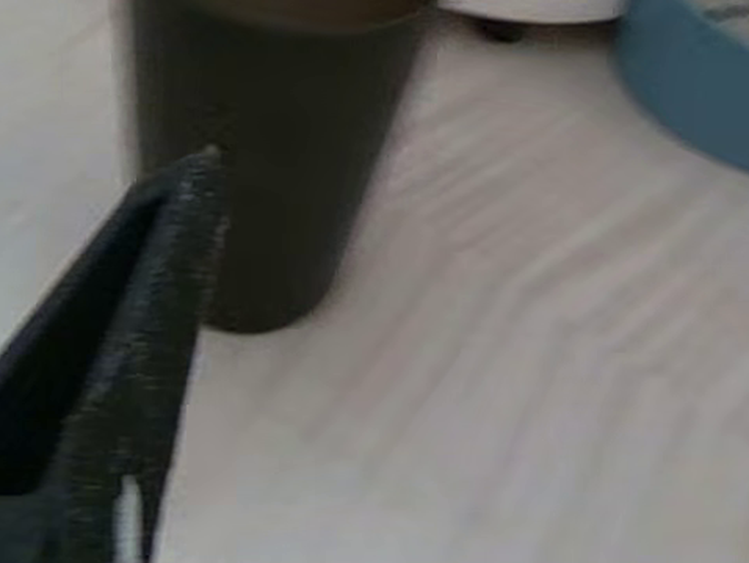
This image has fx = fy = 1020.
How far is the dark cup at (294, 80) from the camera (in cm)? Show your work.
Physical span ≈ 6.4 cm
Edges: (134, 90), (409, 73)
Span in the image = √((409 − 134)² + (90 − 73)²) = 276 px
Distance from the camera = focal length × physical span ÷ span in the image = 1020 × 6.4 ÷ 276 = 23.7 cm
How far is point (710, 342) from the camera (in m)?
0.334
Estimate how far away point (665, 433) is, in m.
0.306
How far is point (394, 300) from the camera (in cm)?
31.7
